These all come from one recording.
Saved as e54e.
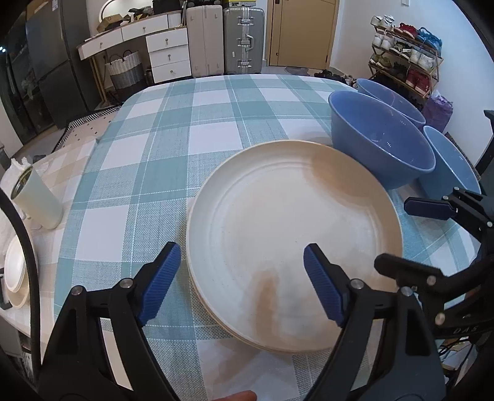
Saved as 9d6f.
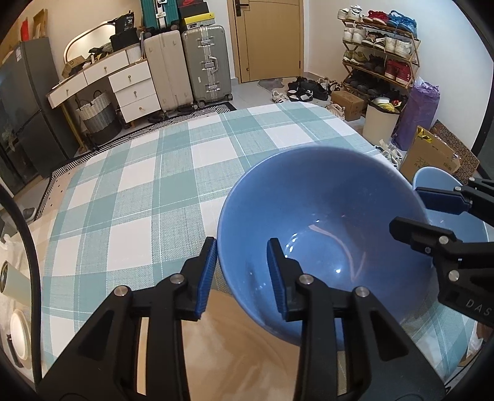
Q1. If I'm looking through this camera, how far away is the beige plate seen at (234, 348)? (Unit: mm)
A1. 154mm

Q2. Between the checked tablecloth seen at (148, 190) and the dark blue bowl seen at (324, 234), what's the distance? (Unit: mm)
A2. 297mm

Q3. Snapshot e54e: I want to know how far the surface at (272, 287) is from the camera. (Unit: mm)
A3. 167mm

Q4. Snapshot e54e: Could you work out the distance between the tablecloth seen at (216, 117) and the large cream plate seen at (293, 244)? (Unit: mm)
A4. 295mm

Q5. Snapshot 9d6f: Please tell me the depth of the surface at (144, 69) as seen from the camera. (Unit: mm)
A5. 1356mm

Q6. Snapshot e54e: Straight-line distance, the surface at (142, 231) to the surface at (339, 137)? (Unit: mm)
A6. 283mm

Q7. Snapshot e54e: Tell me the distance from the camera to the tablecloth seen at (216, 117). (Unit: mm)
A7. 368mm

